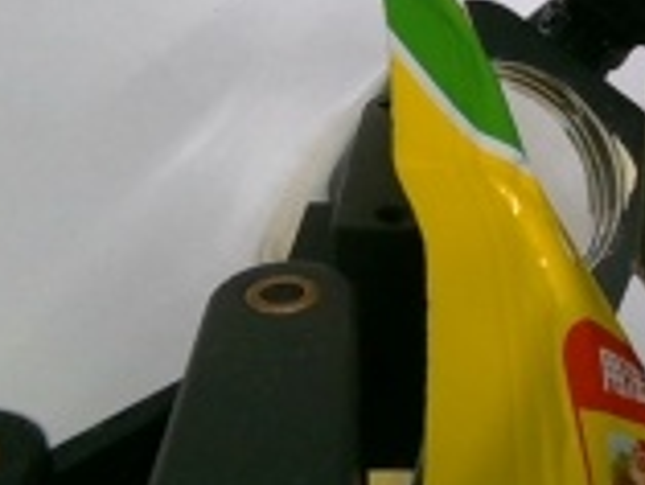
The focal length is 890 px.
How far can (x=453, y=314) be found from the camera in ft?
0.267

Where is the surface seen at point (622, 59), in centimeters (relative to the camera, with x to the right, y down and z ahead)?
(7.8, -4.7, 21.9)

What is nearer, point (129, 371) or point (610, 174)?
point (610, 174)

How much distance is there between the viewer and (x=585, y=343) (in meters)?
0.082

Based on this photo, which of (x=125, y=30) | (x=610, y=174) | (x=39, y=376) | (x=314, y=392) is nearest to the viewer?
(x=314, y=392)

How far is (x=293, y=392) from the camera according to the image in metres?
0.067

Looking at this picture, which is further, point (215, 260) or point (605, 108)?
point (215, 260)

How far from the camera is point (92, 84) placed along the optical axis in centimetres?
26.6

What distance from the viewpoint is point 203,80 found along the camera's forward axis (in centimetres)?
27.6

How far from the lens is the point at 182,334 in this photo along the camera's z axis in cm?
26.0

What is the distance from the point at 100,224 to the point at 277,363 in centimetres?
19.8

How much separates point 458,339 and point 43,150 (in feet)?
0.662

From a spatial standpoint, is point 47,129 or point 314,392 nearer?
point 314,392

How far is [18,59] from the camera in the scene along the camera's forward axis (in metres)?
0.261

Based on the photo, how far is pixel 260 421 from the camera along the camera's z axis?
6.5 cm

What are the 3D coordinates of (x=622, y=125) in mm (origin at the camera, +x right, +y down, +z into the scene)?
(76, -29, 217)

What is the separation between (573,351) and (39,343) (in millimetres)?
193

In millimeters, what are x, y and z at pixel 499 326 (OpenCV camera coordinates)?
(16, 8, 81)

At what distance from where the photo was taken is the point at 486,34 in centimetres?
21.2

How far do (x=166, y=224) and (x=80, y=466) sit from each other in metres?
0.192

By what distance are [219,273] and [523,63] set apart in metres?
0.107

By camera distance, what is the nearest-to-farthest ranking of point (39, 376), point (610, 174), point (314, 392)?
1. point (314, 392)
2. point (610, 174)
3. point (39, 376)

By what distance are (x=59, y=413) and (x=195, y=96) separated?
0.096 meters
